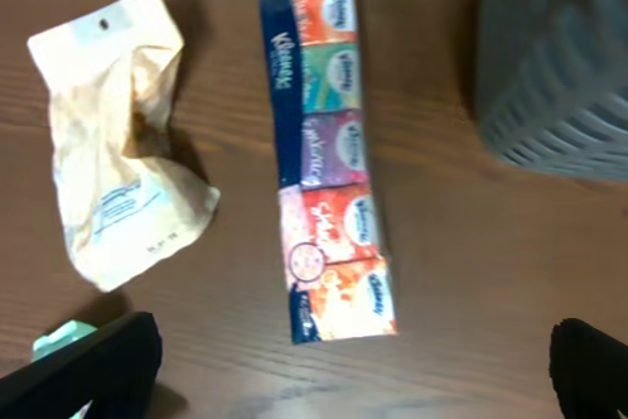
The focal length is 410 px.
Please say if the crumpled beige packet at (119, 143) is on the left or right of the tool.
Left, judging by the image.
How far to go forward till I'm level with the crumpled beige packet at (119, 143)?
21.0 centimetres more.
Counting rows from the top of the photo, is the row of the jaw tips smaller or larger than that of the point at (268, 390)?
The row number is smaller for the jaw tips.
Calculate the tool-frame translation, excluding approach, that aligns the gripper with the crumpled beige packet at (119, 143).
Move the gripper 17.1 centimetres to the left and 2.6 centimetres down.
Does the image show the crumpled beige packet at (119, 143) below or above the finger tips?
The crumpled beige packet at (119, 143) appears above the finger tips in the image.
